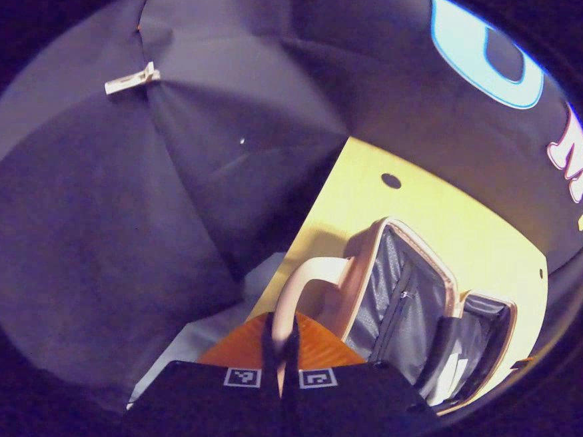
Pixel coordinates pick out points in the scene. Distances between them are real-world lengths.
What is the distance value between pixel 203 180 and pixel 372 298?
42.7cm

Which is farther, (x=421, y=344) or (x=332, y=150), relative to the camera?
(x=332, y=150)

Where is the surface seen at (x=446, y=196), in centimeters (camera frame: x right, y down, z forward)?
(43.6, -7.0, 48.0)

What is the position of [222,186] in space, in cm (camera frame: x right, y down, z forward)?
(-17.1, -8.9, 50.2)

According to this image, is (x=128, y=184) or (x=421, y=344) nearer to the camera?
(x=421, y=344)

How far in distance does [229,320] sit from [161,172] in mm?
828

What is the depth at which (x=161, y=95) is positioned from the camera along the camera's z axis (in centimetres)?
27.1

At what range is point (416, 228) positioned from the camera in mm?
396

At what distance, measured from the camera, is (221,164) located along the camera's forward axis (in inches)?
18.43

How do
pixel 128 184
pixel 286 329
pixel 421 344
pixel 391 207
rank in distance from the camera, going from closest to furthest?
pixel 286 329 → pixel 421 344 → pixel 128 184 → pixel 391 207

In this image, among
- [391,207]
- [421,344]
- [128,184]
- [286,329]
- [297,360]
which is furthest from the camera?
[391,207]

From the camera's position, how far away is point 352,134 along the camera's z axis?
1.801ft

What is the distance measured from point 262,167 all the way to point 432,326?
55.1 centimetres

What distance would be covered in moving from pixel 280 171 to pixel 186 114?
324mm

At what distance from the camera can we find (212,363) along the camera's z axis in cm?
6.6

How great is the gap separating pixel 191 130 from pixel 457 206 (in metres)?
0.693

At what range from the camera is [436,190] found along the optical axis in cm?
48.7

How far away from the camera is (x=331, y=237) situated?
36.1 centimetres

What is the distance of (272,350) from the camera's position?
0.276ft

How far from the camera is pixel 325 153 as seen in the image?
60.9 cm

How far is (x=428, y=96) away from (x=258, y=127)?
0.407 metres

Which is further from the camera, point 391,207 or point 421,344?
point 391,207

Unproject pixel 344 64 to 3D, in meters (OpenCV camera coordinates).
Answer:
(0.123, -0.384, 0.341)
